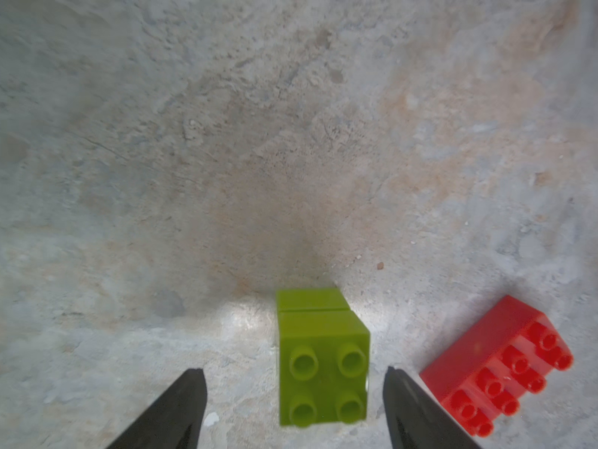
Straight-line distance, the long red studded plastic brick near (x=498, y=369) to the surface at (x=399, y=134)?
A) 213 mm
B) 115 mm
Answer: B)
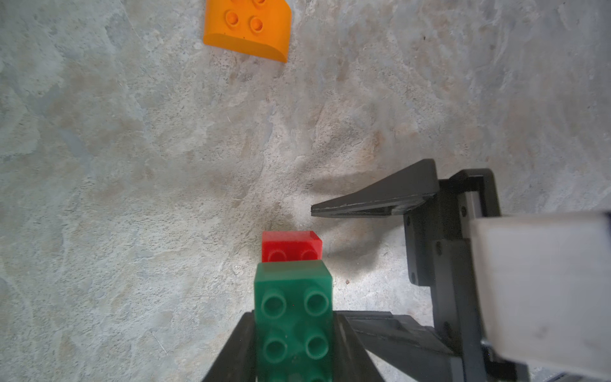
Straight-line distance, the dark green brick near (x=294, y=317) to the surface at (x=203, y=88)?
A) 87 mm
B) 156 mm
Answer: B)
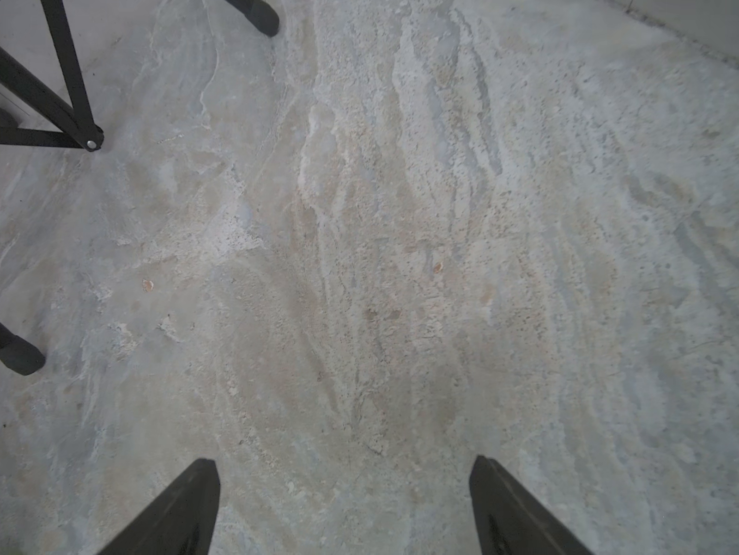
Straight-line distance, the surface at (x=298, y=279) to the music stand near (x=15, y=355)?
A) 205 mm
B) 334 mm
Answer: A)
